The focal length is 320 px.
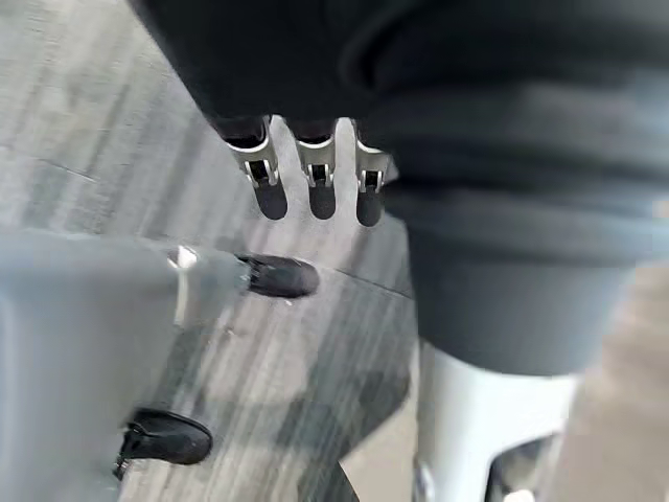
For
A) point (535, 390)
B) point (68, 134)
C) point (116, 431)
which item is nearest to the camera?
point (535, 390)

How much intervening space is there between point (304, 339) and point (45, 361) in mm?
462

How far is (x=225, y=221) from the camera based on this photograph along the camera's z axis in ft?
1.928

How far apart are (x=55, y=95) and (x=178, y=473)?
2.321ft

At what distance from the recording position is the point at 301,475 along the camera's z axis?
24.17 inches

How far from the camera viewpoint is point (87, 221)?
1.808 feet

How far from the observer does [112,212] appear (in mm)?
556

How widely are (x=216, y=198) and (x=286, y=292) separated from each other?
0.234m

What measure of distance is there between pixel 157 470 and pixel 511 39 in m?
0.763

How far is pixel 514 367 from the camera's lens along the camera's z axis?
0.218 ft

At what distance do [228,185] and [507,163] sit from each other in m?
0.606

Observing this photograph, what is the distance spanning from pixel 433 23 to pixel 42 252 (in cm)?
20.3

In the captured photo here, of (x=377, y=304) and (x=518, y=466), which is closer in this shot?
(x=518, y=466)

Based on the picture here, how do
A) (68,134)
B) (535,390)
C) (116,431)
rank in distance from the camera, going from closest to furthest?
(535,390) → (116,431) → (68,134)

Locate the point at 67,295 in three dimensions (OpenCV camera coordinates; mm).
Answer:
(-148, 19, 170)

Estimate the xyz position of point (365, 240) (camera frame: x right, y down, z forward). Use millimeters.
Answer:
(45, -43, 644)

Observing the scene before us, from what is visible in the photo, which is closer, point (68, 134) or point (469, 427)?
point (469, 427)

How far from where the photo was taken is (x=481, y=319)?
0.217 feet

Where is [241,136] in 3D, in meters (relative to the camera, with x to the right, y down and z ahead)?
(-0.037, -0.045, 0.115)

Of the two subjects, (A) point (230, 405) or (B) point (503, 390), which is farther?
(A) point (230, 405)

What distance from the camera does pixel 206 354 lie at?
57.9 cm

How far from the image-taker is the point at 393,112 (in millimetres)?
61

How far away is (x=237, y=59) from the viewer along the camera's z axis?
6.8 centimetres
